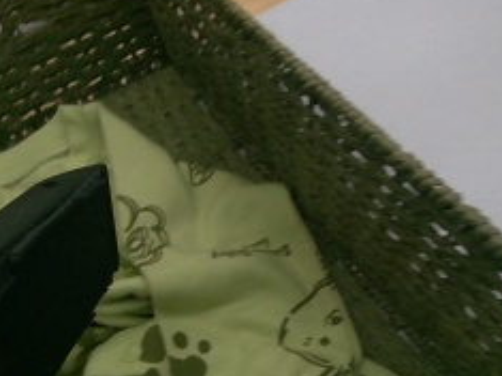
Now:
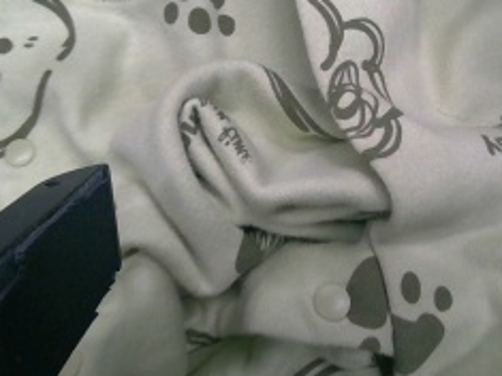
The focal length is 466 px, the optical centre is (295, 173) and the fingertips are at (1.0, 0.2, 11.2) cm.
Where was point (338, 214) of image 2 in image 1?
[132, 306]
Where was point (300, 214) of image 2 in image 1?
[111, 307]
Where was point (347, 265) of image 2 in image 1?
[141, 332]
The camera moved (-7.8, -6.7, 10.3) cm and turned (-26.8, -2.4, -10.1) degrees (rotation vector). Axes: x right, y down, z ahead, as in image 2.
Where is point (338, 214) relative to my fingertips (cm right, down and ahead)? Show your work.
Same point in image 1: (132, 306)
Lens distortion: small
With the camera's turn undone = (132, 306) rotated by (26.8, 2.4, 10.1) degrees = (154, 56)
Parallax in x = 154 - 338 = -184 px
Pixels from centre = 154 - 295 = -141 px
Depth = (focal length × move right - pixels from centre × move ahead) / parallax = (466 × (-7.8) - (-141) × 10.3) / (-184) = (-3634.8 - (-1452.3)) / (-184) = -2182.5 / (-184) = 11.9 cm
Right of the camera = (x - centre x) × depth / focal length = (338 - 295) × 11.9 / 466 = 1.1 cm
Down from the camera = (y - centre y) × depth / focal length = (214 - 173) × 11.9 / 466 = 1.0 cm
From the fingertips = (right, down, depth) - fingertips = (1.1, 1.0, 11.9) - (1.0, 0.2, 11.2) = (0.1, 0.8, 0.7) cm
Would closing now pinch that exact spot? yes
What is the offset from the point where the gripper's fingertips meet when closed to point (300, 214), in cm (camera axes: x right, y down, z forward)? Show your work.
Same point in image 1: (111, 307)
Lens distortion: small
With the camera's turn undone = (111, 307) rotated by (26.8, 2.4, 10.1) degrees = (134, 53)
Parallax in x = 134 - 300 = -166 px
Pixels from centre = 134 - 295 = -161 px
Depth = (focal length × move right - pixels from centre × move ahead) / parallax = (466 × (-7.8) - (-161) × 10.3) / (-166) = (-3634.8 - (-1658.3)) / (-166) = -1976.5 / (-166) = 11.9 cm
Right of the camera = (x - centre x) × depth / focal length = (300 - 295) × 11.9 / 466 = 0.1 cm
Down from the camera = (y - centre y) × depth / focal length = (214 - 173) × 11.9 / 466 = 1.0 cm
From the fingertips = (right, down, depth) - fingertips = (0.1, 1.0, 11.9) - (1.0, 0.2, 11.2) = (-0.9, 0.8, 0.7) cm
Would closing now pinch that exact spot? maybe
